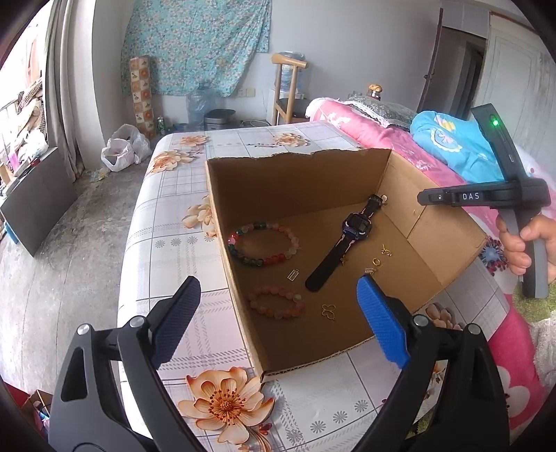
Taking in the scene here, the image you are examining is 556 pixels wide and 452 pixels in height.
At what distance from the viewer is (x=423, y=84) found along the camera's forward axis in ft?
6.261

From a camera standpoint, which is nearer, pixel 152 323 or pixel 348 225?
pixel 152 323

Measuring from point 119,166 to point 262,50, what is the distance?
1.563m

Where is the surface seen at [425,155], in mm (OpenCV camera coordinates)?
(505, -230, 590)

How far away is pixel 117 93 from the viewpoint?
1149 millimetres

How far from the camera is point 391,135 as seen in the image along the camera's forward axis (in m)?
0.643

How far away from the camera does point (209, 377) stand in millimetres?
157

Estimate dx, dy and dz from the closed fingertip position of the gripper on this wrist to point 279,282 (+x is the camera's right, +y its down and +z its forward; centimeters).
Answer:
(0.0, 3.8, 11.6)

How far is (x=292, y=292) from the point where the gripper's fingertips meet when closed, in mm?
111

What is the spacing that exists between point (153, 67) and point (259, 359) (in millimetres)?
2142

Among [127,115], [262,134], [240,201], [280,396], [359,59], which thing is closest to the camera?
[280,396]

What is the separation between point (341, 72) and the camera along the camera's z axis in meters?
1.776

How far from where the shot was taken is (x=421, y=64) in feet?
5.779

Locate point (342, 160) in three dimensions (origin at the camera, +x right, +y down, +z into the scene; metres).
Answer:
(0.091, -0.089, 0.294)

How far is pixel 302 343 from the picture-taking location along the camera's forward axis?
195 millimetres

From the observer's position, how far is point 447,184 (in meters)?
0.441

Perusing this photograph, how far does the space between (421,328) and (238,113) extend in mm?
2174

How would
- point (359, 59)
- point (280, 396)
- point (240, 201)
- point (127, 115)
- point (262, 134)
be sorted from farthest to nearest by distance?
point (359, 59), point (127, 115), point (262, 134), point (240, 201), point (280, 396)

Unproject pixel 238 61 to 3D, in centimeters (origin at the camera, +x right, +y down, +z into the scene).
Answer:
(-36.8, -144.5, 150.2)

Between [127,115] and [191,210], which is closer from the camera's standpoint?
[191,210]

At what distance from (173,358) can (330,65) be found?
2402 millimetres

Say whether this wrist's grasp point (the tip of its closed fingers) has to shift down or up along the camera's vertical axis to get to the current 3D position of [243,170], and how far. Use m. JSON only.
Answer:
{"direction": "up", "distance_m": 0.096}

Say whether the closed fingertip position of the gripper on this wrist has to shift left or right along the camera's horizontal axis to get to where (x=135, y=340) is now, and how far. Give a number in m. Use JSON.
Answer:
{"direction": "left", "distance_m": 0.051}

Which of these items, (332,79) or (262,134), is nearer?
(262,134)

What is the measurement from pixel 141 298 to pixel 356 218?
1.061ft

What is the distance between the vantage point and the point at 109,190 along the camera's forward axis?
3.370ft

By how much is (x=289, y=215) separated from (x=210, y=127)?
4.956ft
